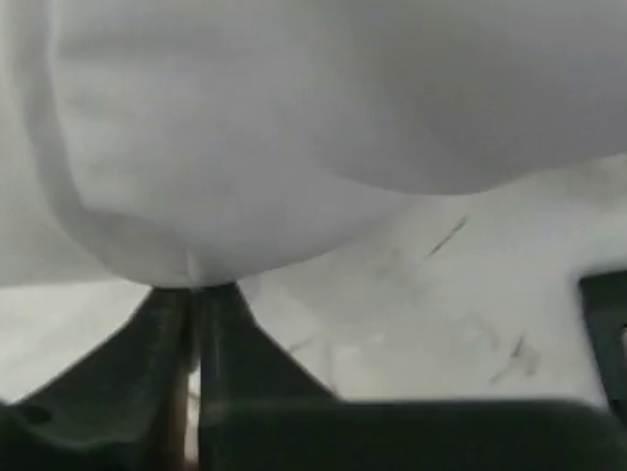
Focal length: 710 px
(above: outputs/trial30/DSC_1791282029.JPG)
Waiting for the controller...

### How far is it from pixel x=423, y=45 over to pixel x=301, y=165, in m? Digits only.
0.032

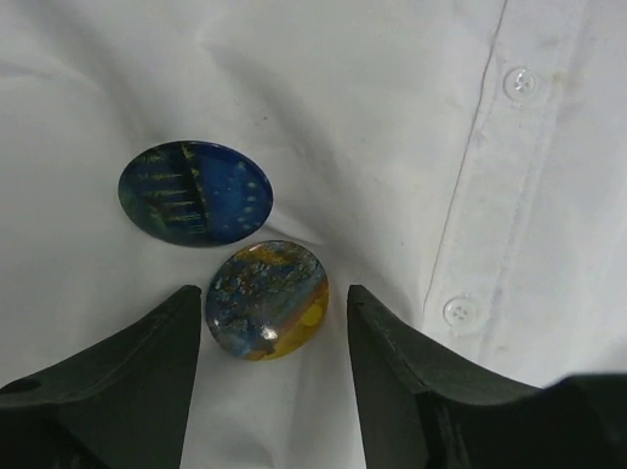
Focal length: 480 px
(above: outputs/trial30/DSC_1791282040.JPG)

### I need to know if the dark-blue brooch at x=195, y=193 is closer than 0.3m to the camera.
Yes.

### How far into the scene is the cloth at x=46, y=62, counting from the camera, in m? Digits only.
0.117

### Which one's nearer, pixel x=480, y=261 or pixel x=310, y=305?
pixel x=310, y=305

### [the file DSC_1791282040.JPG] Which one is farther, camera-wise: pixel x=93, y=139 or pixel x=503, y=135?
pixel x=503, y=135

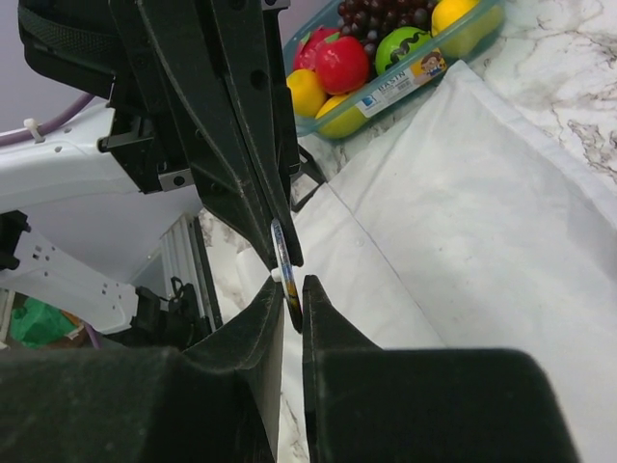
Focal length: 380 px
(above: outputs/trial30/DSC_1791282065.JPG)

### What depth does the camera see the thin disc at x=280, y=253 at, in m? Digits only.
0.145

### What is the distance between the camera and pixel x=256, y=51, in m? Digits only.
0.161

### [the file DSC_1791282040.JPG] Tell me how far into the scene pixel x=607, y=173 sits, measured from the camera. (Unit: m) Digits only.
0.194

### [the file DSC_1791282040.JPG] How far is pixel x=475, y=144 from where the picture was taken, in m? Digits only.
0.165

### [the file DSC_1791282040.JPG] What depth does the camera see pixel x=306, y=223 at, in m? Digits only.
0.151

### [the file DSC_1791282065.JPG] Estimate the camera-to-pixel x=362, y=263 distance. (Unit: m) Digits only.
0.491

